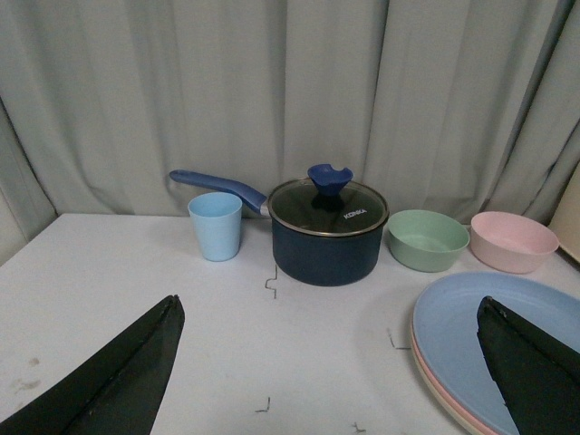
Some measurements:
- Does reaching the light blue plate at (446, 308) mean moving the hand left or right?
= right
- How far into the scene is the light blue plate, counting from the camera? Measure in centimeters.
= 44.1
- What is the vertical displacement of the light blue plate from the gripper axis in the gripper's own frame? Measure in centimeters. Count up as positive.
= -24.2
